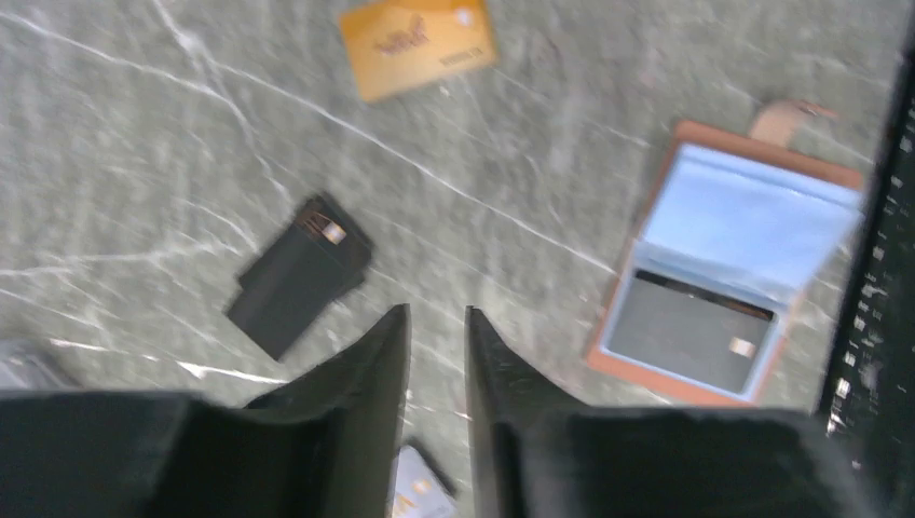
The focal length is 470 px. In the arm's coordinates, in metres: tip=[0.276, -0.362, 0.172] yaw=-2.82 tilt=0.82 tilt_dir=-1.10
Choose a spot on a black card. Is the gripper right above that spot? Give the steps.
Black card: pixel (300, 275)
Going straight down, the gripper lands at: (486, 270)
Error right in the image ≈ -0.124 m
Error up in the image ≈ -0.006 m
Image right, in the arm's axes = (cos(yaw), sin(yaw)) = (cos(-2.82), sin(-2.82)) = (-0.949, -0.316)
Image up, in the arm's axes = (-sin(yaw), cos(yaw)) = (0.316, -0.949)
Move = error right * image right + error up * image up = -0.124 * (-0.949, -0.316) + (-0.006) * (0.316, -0.949) = (0.116, 0.045) m
New position = tip + move = (0.276, -0.362) + (0.116, 0.045) = (0.392, -0.317) m
Length of the move = sqrt(0.116^2 + 0.045^2) = 0.124 m
Lined up (within 0.02 m)? 0.124 >= 0.02, so no
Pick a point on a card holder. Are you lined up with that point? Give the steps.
Card holder: pixel (728, 291)
Going straight down, the gripper lands at: (486, 270)
Error right in the image ≈ 0.145 m
Error up in the image ≈ -0.009 m
Image right, in the arm's axes = (cos(yaw), sin(yaw)) = (cos(-2.82), sin(-2.82)) = (-0.949, -0.316)
Image up, in the arm's axes = (-sin(yaw), cos(yaw)) = (0.316, -0.949)
Move = error right * image right + error up * image up = 0.145 * (-0.949, -0.316) + (-0.009) * (0.316, -0.949) = (-0.140, -0.037) m
New position = tip + move = (0.276, -0.362) + (-0.140, -0.037) = (0.136, -0.399) m
Length of the move = sqrt((-0.140)^2 + (-0.037)^2) = 0.145 m
Lined up (within 0.02 m)? 0.145 >= 0.02, so no
